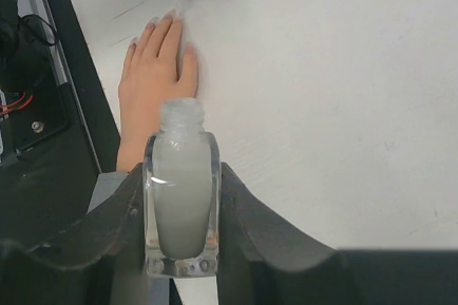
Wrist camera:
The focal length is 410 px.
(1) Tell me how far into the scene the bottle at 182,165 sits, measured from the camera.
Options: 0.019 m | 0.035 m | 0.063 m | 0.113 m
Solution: 0.113 m
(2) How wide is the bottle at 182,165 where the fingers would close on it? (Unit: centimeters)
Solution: 2.1 cm.
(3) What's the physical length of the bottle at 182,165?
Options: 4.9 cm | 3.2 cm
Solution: 4.9 cm
